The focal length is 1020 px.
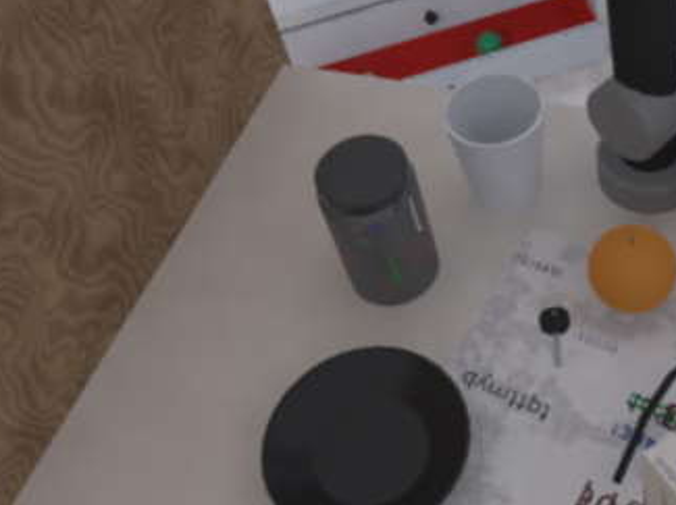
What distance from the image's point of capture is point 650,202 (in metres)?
0.790

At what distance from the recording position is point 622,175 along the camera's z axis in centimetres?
79.2

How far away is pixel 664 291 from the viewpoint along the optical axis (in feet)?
2.359

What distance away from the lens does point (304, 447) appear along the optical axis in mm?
753

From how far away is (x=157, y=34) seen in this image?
831 mm

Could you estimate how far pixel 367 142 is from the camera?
2.449ft

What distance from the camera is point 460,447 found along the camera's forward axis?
2.322 ft
